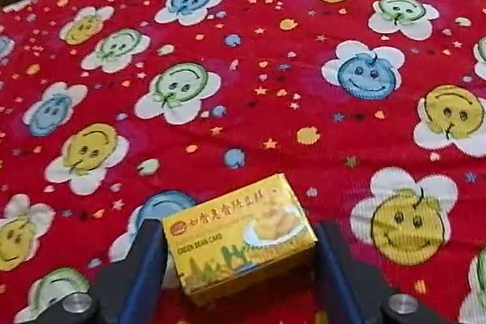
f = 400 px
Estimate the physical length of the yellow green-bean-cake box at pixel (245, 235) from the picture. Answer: 1.6 in
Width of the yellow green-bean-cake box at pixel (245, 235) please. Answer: 1.1 in
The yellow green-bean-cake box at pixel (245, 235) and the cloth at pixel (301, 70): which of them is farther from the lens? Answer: the cloth
